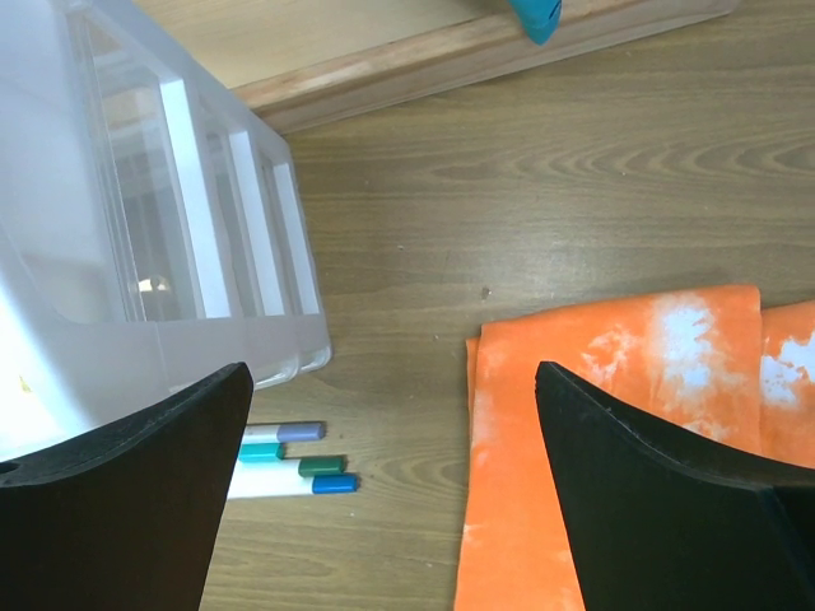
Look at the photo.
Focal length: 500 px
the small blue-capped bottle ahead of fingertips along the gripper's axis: 214 millimeters
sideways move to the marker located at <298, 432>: 73 millimeters left
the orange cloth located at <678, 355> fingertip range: 222 millimeters
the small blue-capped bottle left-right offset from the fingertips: 79 millimeters right
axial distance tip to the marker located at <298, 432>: 80 millimeters
